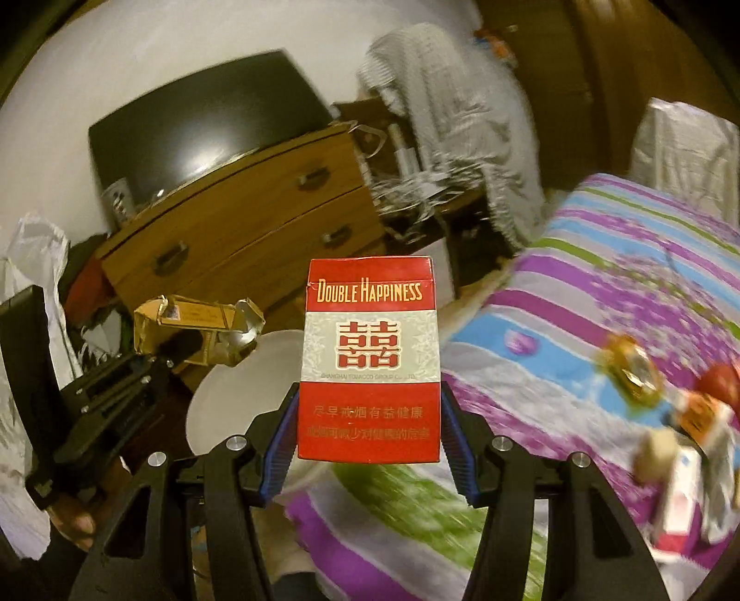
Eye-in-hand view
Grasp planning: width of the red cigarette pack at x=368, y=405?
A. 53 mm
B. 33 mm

A

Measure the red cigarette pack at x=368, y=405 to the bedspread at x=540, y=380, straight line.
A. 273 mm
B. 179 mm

A

